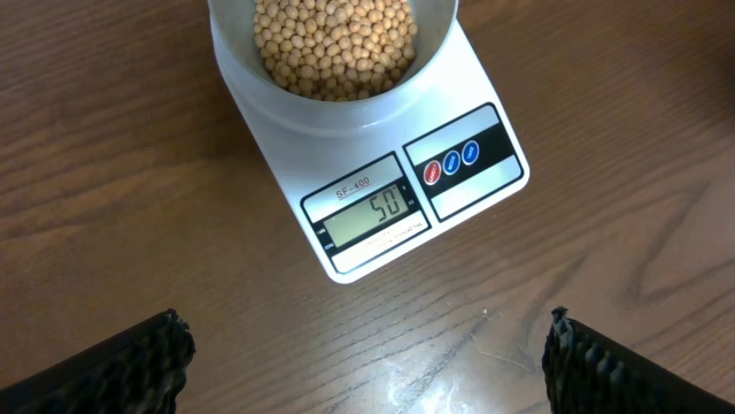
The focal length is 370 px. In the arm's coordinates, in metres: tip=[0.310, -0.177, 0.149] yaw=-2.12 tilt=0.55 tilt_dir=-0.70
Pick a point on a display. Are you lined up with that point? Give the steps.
Display: at (381, 207)
Going straight down, the gripper lands at: (347, 280)
Error right in the picture ≈ 0.021 m
Error up in the picture ≈ 0.047 m
Picture right, in the arm's axes = (cos(yaw), sin(yaw)) = (cos(-2.12), sin(-2.12)) = (-0.522, -0.853)
Picture up, in the arm's axes = (-sin(yaw), cos(yaw)) = (0.853, -0.522)
Move = error right · picture right + error up · picture up = 0.021 · (-0.522, -0.853) + 0.047 · (0.853, -0.522) = (0.029, -0.042) m
New position = tip + move = (0.310, -0.177) + (0.029, -0.042) = (0.339, -0.219) m
Length of the move = √(0.029² + (-0.042)²) = 0.051 m
Lined up (within 0.02 m)? 0.051 ≥ 0.02, so no
